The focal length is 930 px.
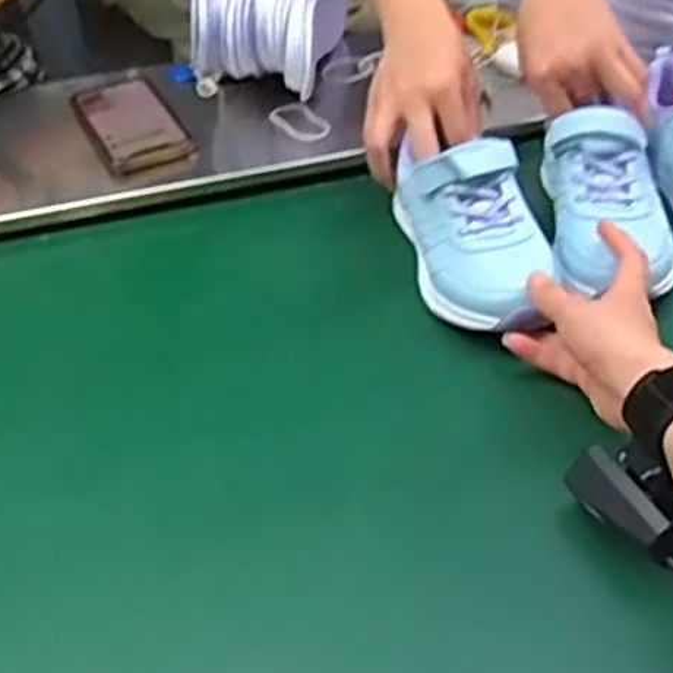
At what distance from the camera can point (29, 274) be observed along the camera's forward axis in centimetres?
74.4

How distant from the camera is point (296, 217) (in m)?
0.77

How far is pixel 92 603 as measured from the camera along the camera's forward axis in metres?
0.52

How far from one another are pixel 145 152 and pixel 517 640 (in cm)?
52.2

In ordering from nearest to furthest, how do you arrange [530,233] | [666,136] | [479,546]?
1. [479,546]
2. [530,233]
3. [666,136]

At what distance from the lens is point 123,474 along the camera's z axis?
592 millimetres

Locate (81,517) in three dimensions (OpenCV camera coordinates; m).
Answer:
(-0.151, 0.108, 0.565)

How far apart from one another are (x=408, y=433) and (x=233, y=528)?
0.393 feet

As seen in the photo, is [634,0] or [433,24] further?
[634,0]

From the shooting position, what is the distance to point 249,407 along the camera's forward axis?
24.78 inches

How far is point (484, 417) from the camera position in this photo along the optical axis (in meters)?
0.56

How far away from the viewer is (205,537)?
546 millimetres

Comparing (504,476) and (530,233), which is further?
(530,233)

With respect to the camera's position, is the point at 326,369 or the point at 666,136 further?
the point at 666,136

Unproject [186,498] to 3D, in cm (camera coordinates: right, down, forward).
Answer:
(-9.0, 9.9, 57.3)

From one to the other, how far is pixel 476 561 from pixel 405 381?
0.475 ft

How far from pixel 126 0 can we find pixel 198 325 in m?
1.87

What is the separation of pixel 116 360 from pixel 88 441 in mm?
83

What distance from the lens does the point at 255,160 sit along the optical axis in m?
0.90

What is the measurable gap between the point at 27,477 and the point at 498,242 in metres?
0.34

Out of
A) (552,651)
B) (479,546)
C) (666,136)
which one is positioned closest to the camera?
(552,651)

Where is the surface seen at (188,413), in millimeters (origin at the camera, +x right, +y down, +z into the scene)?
(-99, 52, 633)

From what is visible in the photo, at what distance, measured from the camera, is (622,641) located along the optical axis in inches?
17.99
